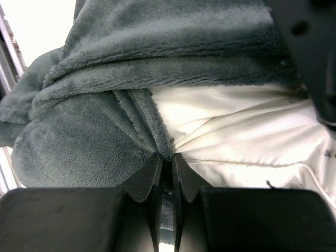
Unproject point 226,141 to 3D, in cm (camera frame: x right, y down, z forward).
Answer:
(3.7, 1.0, 13.1)

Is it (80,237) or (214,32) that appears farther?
(214,32)

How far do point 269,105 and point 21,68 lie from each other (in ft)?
1.271

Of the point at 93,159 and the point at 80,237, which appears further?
the point at 93,159

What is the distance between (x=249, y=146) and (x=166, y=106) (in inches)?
2.31

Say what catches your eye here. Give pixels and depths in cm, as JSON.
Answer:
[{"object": "pillowcase", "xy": [105, 120], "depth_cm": 13.8}, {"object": "pillow", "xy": [241, 131], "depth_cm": 13.0}]

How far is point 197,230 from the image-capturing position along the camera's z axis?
0.122ft

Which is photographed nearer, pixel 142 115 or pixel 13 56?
pixel 142 115

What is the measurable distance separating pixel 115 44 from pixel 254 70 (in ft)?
0.262

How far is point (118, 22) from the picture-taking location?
0.136 m

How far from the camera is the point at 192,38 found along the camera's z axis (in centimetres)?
10.9

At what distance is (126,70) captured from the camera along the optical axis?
12.2cm

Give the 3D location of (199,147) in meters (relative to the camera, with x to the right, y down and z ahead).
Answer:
(0.020, 0.014, 0.131)

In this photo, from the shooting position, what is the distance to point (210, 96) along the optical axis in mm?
127

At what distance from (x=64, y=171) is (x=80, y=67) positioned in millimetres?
69

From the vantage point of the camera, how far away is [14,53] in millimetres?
349

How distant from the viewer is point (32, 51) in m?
0.348

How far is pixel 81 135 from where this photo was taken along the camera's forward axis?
5.40 inches
